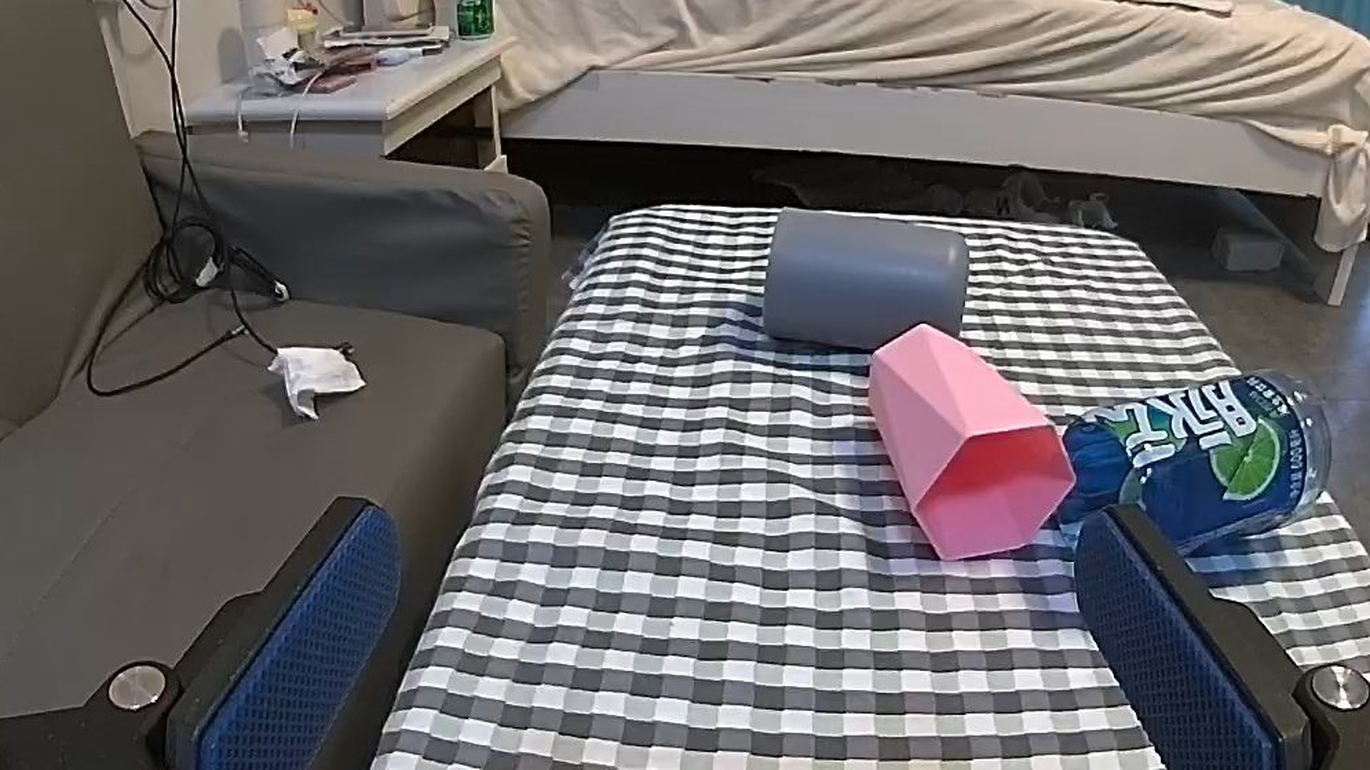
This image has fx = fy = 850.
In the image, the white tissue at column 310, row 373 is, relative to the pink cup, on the left.
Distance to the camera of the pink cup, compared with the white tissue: closer.
